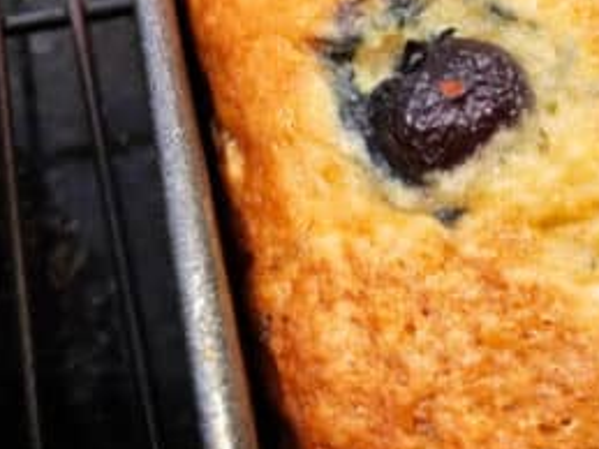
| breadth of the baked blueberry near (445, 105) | 1.5 centimeters |
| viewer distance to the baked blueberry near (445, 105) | 16.8 centimeters |
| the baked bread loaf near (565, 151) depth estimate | 16.9 centimeters |
